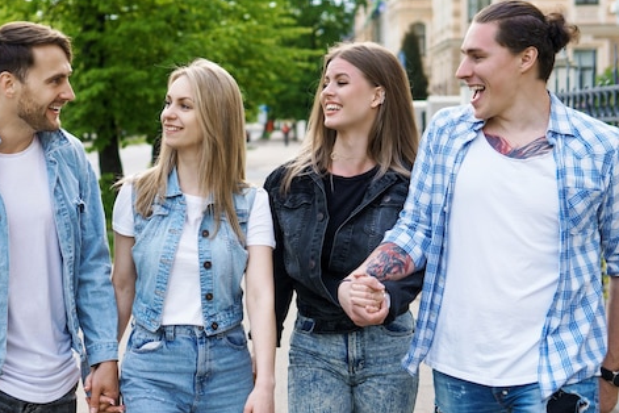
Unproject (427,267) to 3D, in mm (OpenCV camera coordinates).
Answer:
(381, 197, 3604)

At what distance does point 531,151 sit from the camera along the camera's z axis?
3443 millimetres

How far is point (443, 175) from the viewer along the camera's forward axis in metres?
3.54

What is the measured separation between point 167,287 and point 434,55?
180 feet

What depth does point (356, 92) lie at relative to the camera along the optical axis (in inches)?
155

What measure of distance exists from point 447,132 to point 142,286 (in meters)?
1.11

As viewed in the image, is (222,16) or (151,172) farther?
(222,16)

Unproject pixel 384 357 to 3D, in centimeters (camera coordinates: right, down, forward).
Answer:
(25, 51, 378)

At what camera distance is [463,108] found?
12.2ft

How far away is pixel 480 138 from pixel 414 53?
46045 mm

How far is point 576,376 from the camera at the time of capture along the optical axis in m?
3.34

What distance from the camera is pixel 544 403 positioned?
3329mm

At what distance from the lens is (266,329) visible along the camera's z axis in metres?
3.69

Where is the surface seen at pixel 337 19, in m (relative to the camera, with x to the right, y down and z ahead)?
(1.71, -11.68, 69.87)

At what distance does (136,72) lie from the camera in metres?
18.2

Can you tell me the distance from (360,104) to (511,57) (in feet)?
2.21

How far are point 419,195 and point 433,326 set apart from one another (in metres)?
0.43

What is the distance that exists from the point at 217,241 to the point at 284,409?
356 centimetres

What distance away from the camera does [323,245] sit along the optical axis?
384 cm
